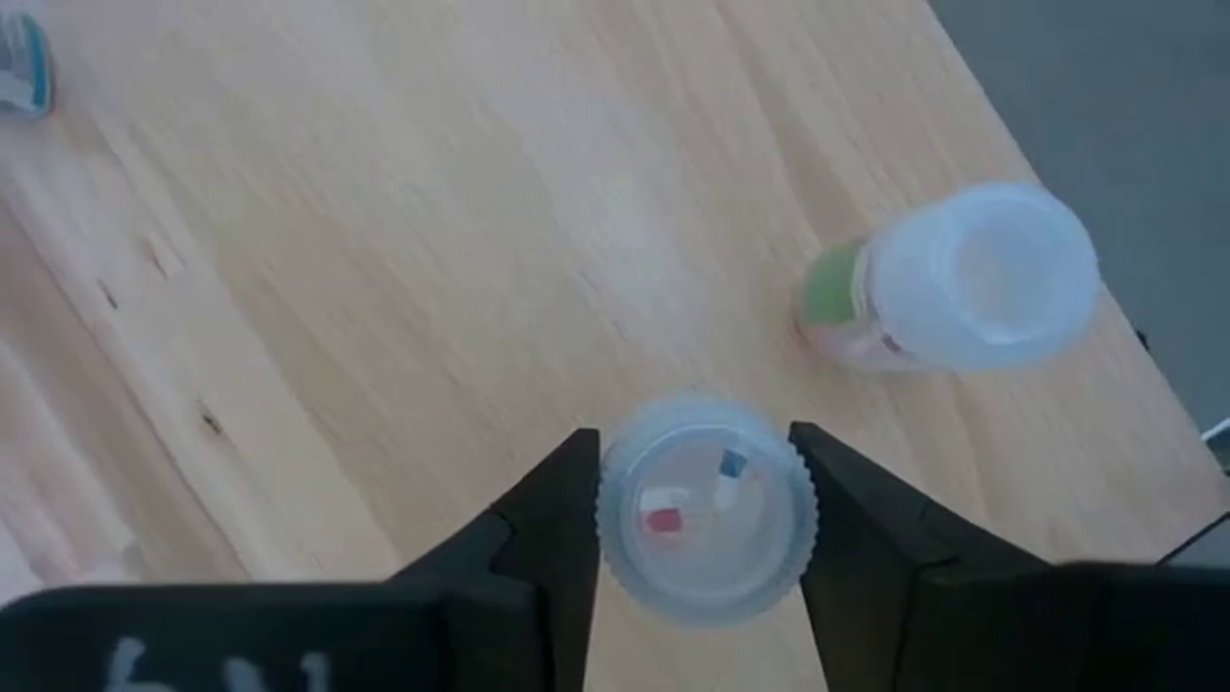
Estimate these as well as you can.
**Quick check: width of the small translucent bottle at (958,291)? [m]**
0.030 metres or so.

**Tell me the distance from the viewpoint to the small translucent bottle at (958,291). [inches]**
It's 4.1 inches away.

